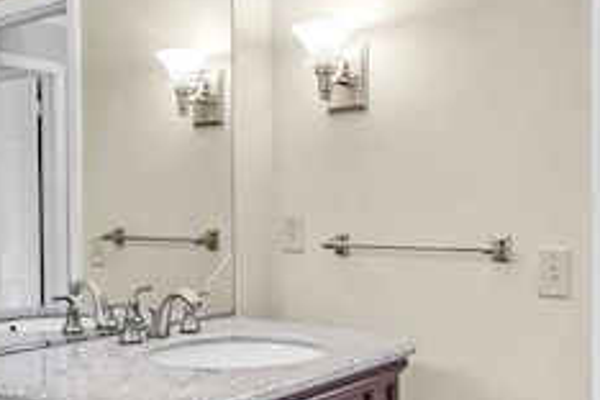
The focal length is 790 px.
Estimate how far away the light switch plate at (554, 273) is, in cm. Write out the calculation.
Opposite edges: (555, 247), (554, 300)
True size ≈ 12.4 cm
Size in the image = √((555 - 554)² + (300 - 247)²) = 53 px
Distance = focal length × true size / size in the image = 790 × 12.4 / 53 = 184.8 cm
